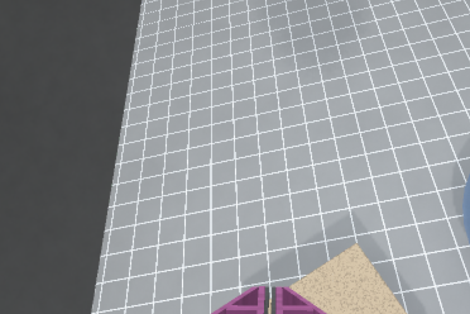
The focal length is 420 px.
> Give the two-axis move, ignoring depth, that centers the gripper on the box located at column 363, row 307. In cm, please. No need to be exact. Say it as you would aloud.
six centimetres to the right and eleven centimetres down
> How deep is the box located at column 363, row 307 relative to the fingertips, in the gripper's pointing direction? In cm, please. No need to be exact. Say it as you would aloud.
thirteen centimetres
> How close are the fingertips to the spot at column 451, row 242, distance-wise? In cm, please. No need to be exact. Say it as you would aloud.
twenty-three centimetres
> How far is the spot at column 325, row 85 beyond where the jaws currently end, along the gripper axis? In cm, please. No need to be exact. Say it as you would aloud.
thirty-one centimetres
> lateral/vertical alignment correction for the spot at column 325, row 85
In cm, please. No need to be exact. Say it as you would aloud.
five centimetres to the right and zero centimetres up
